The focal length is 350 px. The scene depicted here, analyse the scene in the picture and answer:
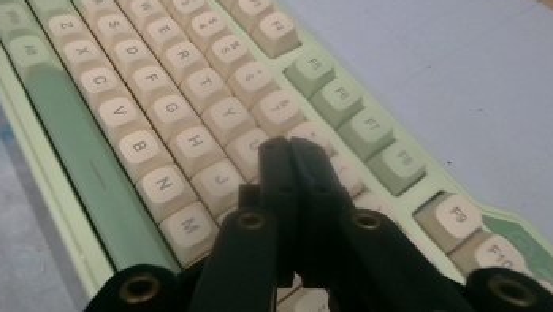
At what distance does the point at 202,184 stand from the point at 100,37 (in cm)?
9.0

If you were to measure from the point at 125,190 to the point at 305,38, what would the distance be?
0.371 ft

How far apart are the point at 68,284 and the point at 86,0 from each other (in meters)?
0.130

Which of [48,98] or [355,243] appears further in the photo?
[48,98]

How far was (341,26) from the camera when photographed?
236mm

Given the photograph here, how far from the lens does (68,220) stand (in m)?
0.121

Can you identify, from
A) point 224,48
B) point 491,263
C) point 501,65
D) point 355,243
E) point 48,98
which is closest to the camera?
point 355,243

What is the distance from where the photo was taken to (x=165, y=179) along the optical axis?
12.6 cm

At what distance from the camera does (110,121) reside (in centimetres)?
13.3

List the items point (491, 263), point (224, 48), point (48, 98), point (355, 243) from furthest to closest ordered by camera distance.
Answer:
point (224, 48) > point (48, 98) > point (491, 263) > point (355, 243)

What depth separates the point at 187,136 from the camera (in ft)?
0.445

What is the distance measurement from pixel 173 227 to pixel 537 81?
0.258 m

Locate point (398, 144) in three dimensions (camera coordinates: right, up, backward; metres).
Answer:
(0.049, 0.004, -0.142)

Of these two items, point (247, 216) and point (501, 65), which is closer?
point (247, 216)

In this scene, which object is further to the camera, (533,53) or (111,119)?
(533,53)

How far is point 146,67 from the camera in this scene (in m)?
0.149

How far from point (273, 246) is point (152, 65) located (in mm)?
116

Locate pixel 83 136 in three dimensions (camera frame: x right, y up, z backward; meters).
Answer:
(-0.076, 0.007, -0.130)

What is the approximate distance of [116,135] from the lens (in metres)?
0.132

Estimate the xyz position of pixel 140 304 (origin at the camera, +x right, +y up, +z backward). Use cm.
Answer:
(-2.2, -2.4, -5.4)

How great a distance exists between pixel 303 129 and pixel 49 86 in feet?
0.351

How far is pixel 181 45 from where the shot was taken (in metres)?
0.157

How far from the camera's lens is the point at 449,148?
199 mm
